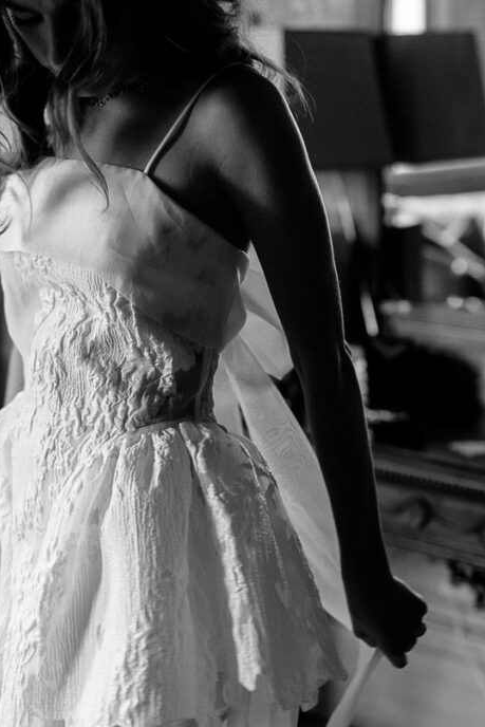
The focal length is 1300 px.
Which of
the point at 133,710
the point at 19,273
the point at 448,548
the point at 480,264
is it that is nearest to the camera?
the point at 133,710

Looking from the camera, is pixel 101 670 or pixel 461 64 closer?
pixel 101 670

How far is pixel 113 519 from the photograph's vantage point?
1.24 m

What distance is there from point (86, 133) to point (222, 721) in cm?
61

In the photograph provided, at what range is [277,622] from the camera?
126 centimetres

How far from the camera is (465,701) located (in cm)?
262

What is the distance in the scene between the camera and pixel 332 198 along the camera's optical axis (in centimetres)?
268

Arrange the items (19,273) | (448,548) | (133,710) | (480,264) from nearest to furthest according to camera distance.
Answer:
(133,710), (19,273), (448,548), (480,264)

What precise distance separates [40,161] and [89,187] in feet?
0.39

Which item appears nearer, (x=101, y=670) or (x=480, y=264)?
(x=101, y=670)

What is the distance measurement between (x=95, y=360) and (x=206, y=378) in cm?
12

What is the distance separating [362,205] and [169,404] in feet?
4.82

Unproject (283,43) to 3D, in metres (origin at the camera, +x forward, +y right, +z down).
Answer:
(2.22, 0.07, -0.54)

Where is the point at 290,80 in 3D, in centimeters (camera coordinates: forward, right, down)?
(146, 5, -31)

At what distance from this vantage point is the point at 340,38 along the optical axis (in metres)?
2.32

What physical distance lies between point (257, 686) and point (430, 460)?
0.92 m

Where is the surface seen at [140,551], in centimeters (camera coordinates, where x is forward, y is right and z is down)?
(122, -10, 18)

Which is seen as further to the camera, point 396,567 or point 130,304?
point 396,567

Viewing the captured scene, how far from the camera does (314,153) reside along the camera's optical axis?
2266mm

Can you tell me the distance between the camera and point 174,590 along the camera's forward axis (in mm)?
1223

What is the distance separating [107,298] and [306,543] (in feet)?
1.30

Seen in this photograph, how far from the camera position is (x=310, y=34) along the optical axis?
228 cm

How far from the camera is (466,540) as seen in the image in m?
2.12
